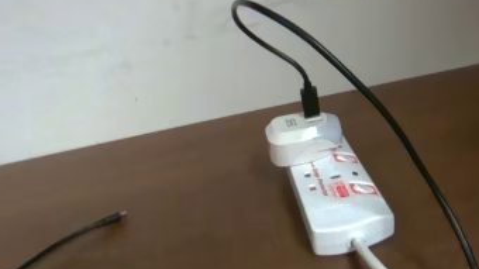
If pixels are streamed from the bottom row upward, does the white adapter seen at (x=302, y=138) arrive after the white elongated power strip? Answer in JSON.
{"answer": "yes"}

Relative to the white elongated power strip, is steering to the left a move away from or toward it? Answer in JSON.
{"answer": "away from"}

